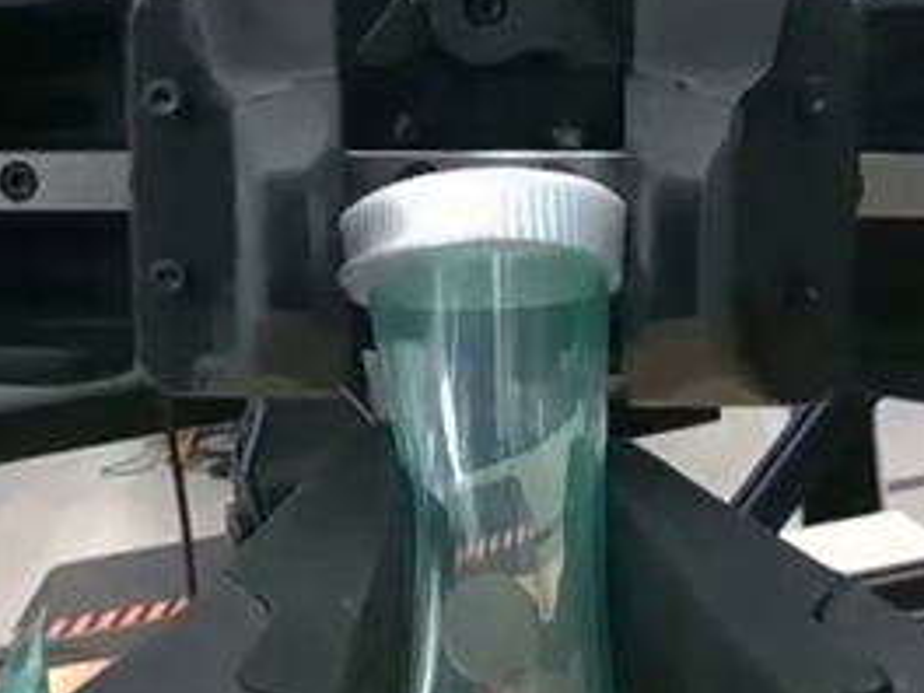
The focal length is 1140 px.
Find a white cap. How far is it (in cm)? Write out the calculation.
Position in the image: (467, 208)
Edges: (346, 238), (626, 227)
Size in the image = √((626 − 346)² + (238 − 227)²) = 280 px
True size ≈ 2.4 cm
Distance from the camera = focal length × true size / size in the image = 1140 × 2.4 / 280 = 9.8 cm
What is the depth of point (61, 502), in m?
3.538
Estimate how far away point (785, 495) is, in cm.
51.9
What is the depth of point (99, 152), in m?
0.172
